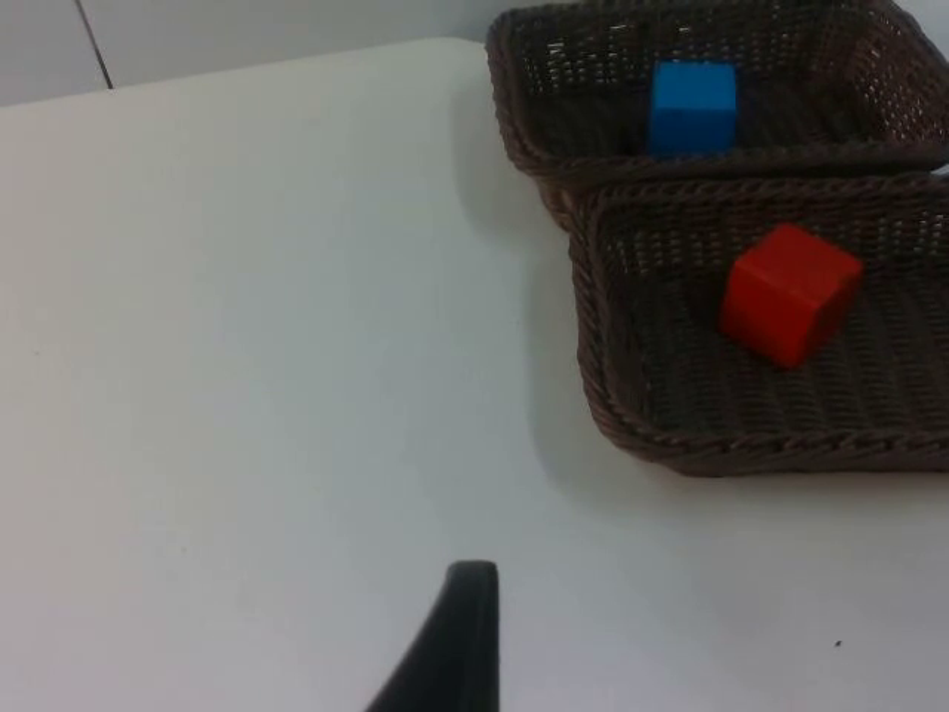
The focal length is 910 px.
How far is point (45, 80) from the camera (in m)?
0.690
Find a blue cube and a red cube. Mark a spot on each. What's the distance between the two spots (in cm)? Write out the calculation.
Blue cube: at (693, 110), depth ≈ 56.0 cm
Red cube: at (792, 285), depth ≈ 46.3 cm
Difference in the image plane ≈ 12.0 cm
Depth difference = 56.0 - 46.3 = 9.7 cm
Distance = sqrt(difference in the image plane^2 + depth difference^2) = sqrt(12.0^2 + 9.7^2) = 15.4 cm
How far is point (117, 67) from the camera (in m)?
0.697
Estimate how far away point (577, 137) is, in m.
0.634
